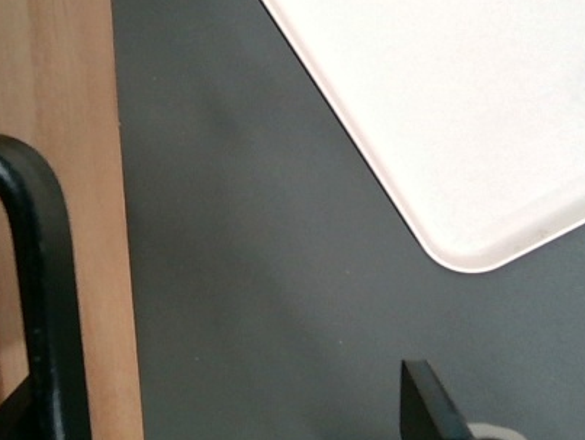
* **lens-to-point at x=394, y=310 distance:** 40.3 cm
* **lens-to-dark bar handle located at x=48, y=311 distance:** 10.9 cm
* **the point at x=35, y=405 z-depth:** 11.8 cm
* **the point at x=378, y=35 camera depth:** 34.6 cm
